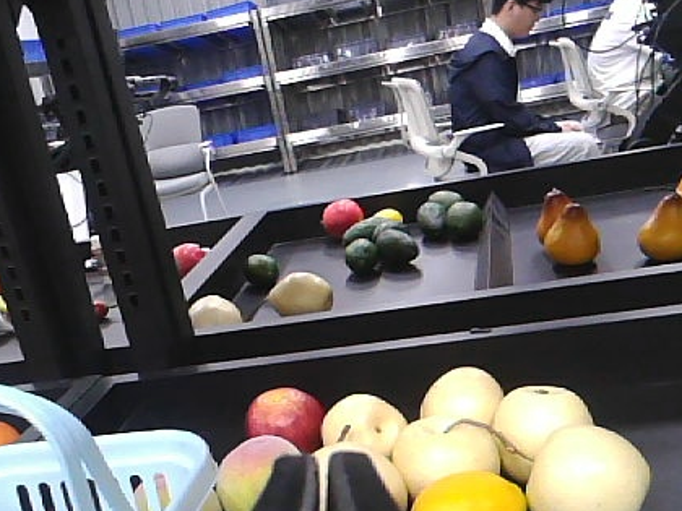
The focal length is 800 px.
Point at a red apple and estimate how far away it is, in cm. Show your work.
Location: (343, 214)
Edges: (325, 228), (355, 203)
Apparent span = √((355 − 325)² + (228 − 203)²) = 39 px
Real span ≈ 7.5 cm
Depth = focal length × real span / apparent span = 800 × 7.5 / 39 = 153.8 cm
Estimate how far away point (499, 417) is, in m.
0.653
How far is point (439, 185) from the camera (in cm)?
157.0
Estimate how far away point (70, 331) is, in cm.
93.7
